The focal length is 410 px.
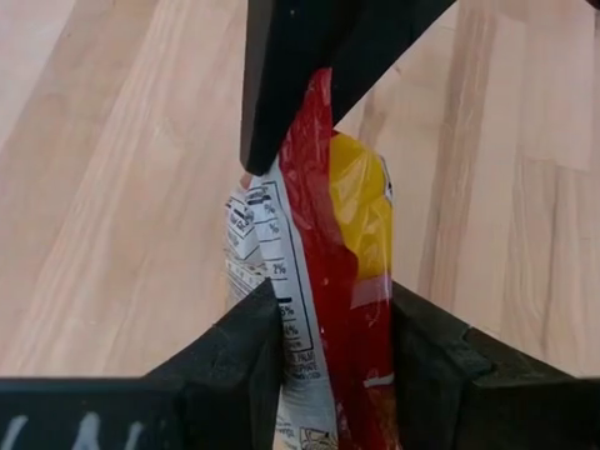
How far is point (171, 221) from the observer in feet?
0.69

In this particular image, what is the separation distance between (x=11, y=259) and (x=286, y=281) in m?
0.18

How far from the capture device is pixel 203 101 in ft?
0.76

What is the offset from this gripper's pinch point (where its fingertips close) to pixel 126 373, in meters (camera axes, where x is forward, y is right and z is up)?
(0.078, -0.090, -0.050)

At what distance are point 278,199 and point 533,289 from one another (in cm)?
19.3

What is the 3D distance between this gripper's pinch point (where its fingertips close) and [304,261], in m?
0.03

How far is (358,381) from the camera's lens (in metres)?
0.08

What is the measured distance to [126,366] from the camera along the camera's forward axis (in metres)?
0.19

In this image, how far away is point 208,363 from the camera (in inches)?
2.43

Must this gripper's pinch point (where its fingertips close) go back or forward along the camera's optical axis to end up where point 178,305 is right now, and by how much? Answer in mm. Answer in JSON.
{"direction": "forward", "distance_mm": 89}

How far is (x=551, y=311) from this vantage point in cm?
21.6

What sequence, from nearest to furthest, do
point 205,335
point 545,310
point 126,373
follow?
1. point 205,335
2. point 126,373
3. point 545,310

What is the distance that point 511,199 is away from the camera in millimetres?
233

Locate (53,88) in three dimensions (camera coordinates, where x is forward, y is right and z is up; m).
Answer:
(0.226, -0.140, 0.078)

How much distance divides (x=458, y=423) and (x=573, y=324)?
19.8 cm

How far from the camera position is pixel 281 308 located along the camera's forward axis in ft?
0.28

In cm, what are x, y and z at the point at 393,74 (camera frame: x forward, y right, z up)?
(25.0, 5.7, 9.2)

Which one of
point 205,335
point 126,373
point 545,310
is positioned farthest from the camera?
point 545,310

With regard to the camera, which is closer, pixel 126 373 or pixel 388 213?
pixel 388 213

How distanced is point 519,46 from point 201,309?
25.7cm

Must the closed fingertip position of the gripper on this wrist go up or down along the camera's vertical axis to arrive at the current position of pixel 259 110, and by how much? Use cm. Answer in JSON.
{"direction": "up", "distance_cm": 4.1}

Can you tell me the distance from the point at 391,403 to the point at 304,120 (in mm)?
61

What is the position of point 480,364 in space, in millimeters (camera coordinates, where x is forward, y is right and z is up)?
(62, 27, -21)

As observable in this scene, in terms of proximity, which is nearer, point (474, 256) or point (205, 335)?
point (205, 335)

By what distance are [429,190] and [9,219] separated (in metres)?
0.22

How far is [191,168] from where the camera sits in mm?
220
